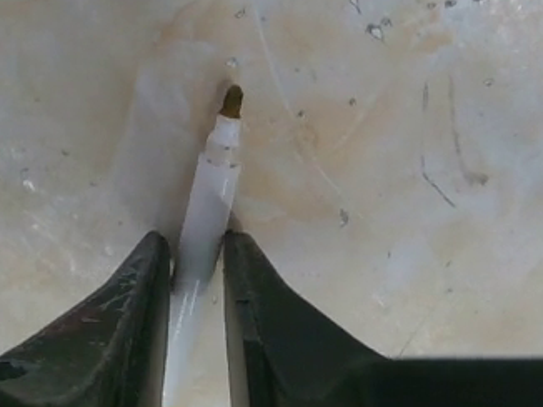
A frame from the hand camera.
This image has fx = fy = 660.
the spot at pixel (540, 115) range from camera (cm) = 14
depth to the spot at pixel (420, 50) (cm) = 13
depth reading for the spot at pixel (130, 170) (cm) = 14
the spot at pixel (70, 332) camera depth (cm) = 9
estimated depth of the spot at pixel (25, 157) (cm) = 14
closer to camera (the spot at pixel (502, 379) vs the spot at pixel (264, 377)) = spot at pixel (502, 379)
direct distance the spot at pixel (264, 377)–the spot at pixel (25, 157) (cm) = 8
